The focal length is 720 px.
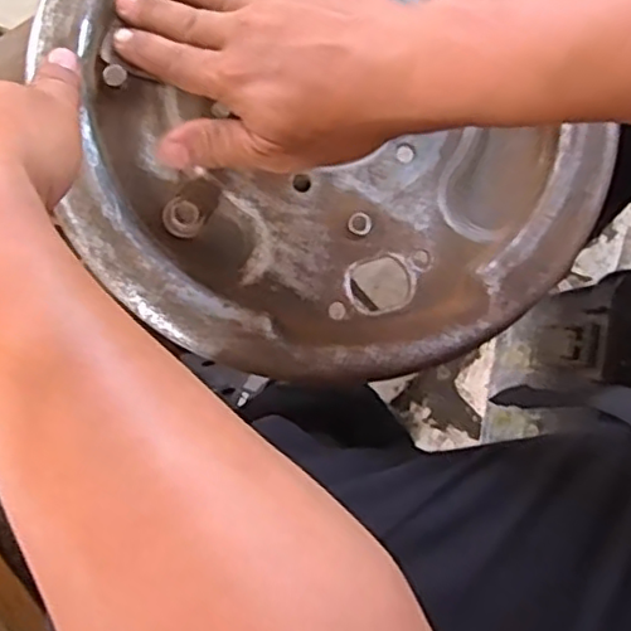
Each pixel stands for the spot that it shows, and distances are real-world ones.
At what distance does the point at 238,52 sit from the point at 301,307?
0.426 ft

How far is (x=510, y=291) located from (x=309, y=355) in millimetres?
105

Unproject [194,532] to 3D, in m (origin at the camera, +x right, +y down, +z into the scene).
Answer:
(-0.033, 0.055, 0.200)

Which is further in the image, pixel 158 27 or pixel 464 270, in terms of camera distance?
pixel 464 270

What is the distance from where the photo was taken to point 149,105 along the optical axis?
360mm

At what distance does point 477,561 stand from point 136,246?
0.19m

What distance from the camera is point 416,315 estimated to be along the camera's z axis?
376mm

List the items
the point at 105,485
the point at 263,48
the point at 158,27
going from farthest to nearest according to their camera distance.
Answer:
the point at 158,27 > the point at 263,48 > the point at 105,485

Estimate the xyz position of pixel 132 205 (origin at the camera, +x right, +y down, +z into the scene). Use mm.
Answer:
(-93, -55, 356)

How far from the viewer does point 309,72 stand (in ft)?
0.98

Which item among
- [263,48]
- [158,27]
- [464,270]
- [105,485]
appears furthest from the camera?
[464,270]

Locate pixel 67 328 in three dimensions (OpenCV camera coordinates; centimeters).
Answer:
(-7.5, 0.4, 21.4)

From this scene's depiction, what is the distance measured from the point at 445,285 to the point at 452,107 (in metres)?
0.11

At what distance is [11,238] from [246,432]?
95mm

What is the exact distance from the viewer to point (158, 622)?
0.20 metres

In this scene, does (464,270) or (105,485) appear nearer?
(105,485)

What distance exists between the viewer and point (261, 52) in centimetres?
30.4

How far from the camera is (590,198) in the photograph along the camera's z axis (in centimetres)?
38.6

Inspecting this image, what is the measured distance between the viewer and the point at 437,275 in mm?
380

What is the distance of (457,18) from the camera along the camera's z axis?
28.2 centimetres

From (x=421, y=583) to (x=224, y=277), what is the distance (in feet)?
0.53

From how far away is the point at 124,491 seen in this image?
0.20 meters
